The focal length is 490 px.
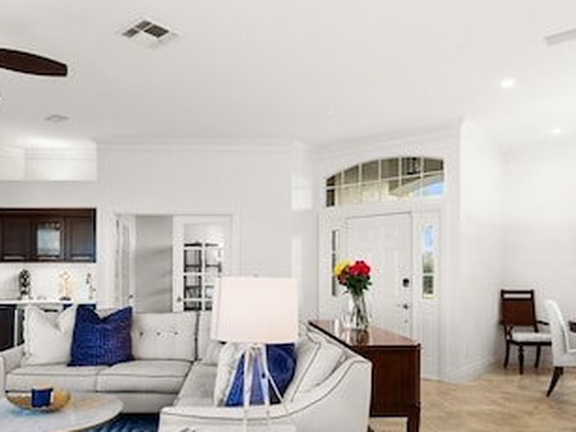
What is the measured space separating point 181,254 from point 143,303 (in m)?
1.30

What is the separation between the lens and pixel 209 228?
6.30 meters

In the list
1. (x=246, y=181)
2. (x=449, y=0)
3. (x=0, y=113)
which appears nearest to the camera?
(x=449, y=0)

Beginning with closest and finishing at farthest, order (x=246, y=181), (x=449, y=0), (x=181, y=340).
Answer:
(x=449, y=0) → (x=181, y=340) → (x=246, y=181)

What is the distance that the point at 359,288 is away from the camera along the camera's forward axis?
3.30m

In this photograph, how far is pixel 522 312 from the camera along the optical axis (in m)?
6.55

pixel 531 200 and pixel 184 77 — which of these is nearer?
pixel 184 77

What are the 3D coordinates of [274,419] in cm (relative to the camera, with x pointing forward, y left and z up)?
(214, 6, -92)

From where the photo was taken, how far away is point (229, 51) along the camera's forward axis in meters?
3.90

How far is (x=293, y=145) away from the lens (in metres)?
6.46

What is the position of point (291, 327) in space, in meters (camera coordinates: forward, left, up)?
(2.03, -0.01, -0.47)

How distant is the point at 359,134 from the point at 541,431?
375cm

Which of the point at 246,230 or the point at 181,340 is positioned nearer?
the point at 181,340

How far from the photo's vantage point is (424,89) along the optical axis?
4.81m

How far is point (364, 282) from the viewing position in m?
3.29

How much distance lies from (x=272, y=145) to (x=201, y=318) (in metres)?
2.74

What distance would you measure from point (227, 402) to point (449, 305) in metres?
3.87

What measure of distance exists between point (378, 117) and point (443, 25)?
2.04 m

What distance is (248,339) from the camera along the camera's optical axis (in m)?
1.97

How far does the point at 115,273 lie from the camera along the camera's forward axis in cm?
597

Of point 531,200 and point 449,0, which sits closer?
point 449,0

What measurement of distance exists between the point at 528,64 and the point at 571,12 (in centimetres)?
85

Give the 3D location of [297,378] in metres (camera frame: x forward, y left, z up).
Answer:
(2.51, -0.04, -0.85)
